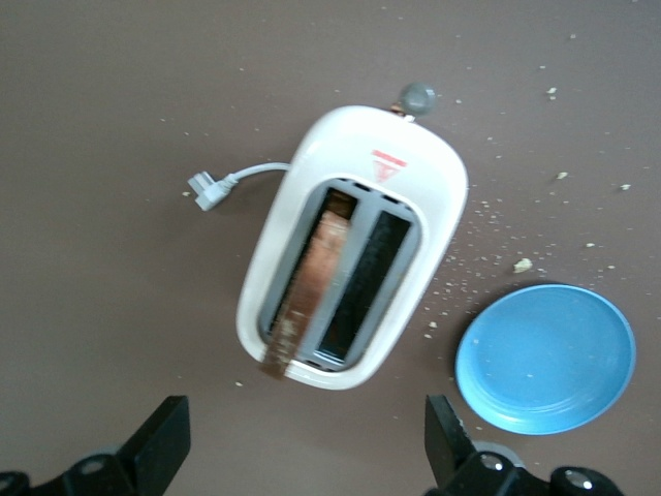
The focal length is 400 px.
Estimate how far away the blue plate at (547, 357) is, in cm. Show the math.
Real size: about 19.7 cm
Opposite edges: (457, 359), (634, 359)
Apparent size = 634 - 457 = 177 px
Distance = focal length * real size / apparent size = 400 * 19.7 / 177 = 44.5 cm
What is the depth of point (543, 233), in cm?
43.8
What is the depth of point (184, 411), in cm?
14.6
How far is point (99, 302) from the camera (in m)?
0.500
